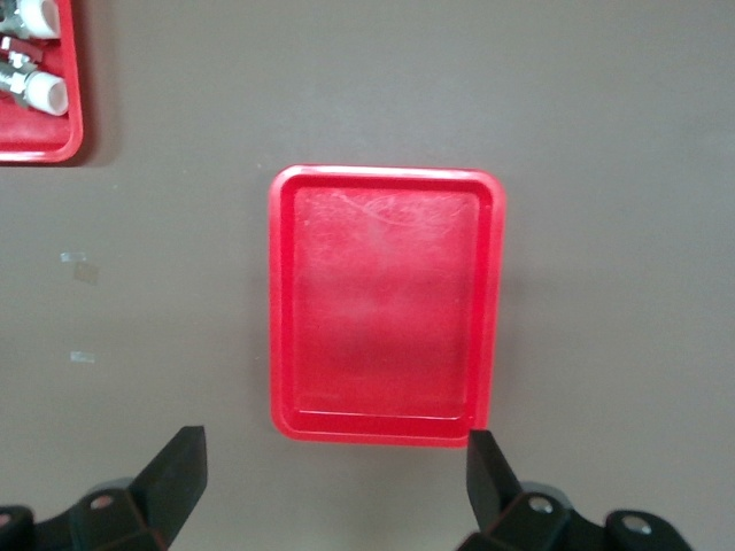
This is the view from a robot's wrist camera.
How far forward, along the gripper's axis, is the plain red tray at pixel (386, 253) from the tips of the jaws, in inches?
14.9 in
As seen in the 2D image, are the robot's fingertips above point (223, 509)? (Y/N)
Y
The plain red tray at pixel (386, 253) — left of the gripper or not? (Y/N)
N
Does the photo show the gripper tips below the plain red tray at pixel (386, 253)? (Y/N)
Y
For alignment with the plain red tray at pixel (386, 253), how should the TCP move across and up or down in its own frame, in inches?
right 1.3 in; up 1.8 in
